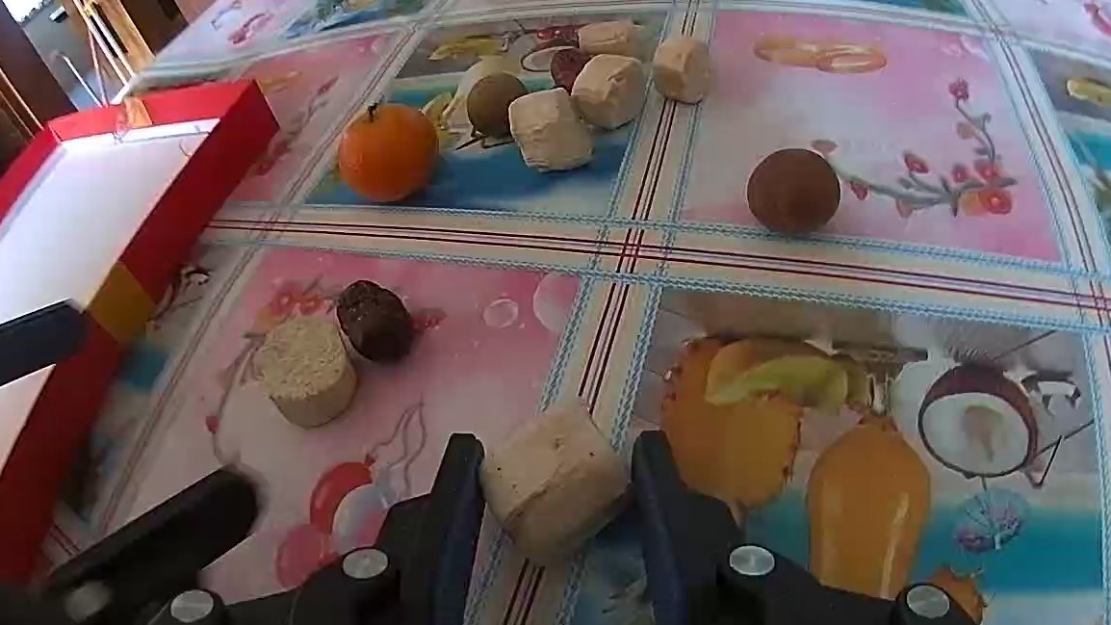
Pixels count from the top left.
the tan cube at <555, 481> how wide
(A) 0.046 meters (B) 0.014 meters (C) 0.007 meters (D) 0.025 meters
D
The round brown fruit at <791, 191> or the tan cube at <555, 481>: which one is nearer the camera?
(A) the round brown fruit (B) the tan cube
B
